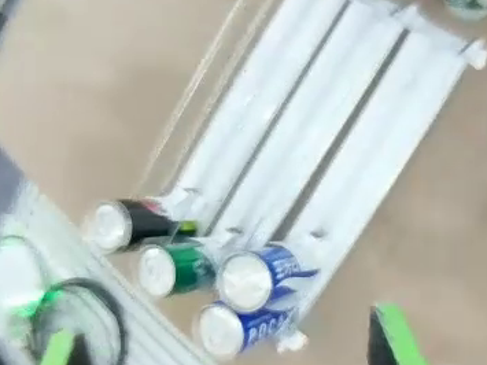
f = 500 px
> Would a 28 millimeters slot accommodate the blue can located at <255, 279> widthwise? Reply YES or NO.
NO.
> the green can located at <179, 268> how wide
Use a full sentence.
A gripper closing on the green can located at <179, 268> needs an opening of about 47 millimeters.
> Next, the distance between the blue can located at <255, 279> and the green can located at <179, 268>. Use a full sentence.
Measured in 3D, the distance from the blue can located at <255, 279> to the green can located at <179, 268> is 83 millimeters.
